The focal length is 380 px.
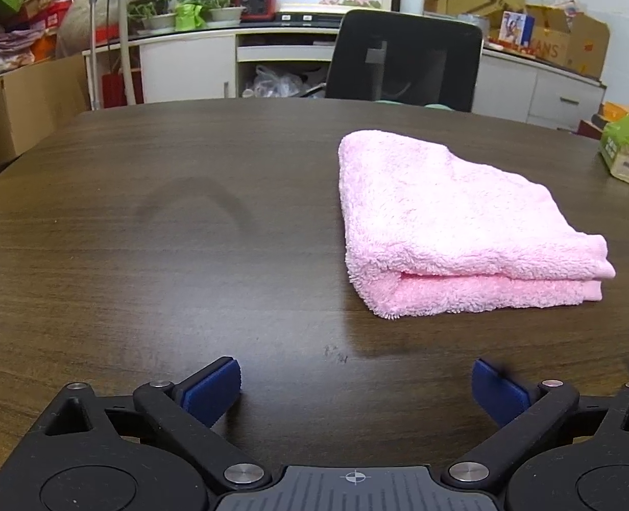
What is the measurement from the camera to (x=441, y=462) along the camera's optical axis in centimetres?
12.3

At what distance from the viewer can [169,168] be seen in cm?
32.2

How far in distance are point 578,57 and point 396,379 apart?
184.8 cm

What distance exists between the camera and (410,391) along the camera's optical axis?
0.15 m

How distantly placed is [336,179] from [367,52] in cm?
89.2

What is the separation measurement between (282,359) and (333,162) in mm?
214

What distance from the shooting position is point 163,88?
1334mm

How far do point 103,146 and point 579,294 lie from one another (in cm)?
46.7

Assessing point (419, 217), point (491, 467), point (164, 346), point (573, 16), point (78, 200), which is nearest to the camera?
point (491, 467)

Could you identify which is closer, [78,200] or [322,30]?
[78,200]

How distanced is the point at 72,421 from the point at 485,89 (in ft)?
5.41

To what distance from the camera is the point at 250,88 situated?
141.8 centimetres

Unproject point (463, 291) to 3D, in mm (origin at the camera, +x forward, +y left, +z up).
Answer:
(183, -75, -18)

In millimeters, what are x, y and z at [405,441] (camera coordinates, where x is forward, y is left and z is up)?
(131, -33, -71)

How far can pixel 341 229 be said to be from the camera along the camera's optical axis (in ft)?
0.81

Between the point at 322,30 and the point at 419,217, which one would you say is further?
the point at 322,30

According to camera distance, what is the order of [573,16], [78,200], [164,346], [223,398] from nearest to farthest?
[223,398], [164,346], [78,200], [573,16]

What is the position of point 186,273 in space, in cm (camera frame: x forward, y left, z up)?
(20.9, 7.3, -1.0)

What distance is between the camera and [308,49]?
1.31 meters

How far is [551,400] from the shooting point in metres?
0.08

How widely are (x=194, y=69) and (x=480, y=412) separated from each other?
4.936ft

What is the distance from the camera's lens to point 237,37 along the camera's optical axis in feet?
4.13

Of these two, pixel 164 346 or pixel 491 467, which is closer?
pixel 491 467
